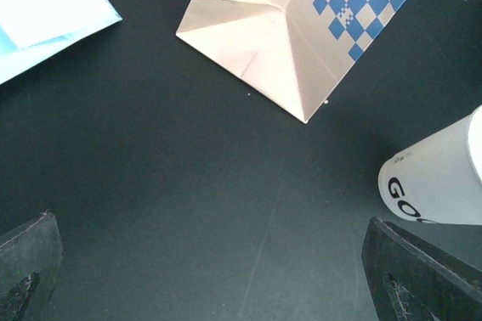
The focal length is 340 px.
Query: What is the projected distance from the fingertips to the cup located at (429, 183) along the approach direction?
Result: 13.2 cm
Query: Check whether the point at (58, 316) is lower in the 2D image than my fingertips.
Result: Yes
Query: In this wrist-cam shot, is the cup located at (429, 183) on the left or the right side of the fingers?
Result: Right
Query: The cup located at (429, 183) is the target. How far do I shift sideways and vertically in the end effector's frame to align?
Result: Right 16.0 cm and down 7.6 cm
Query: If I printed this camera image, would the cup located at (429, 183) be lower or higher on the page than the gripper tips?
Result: Higher
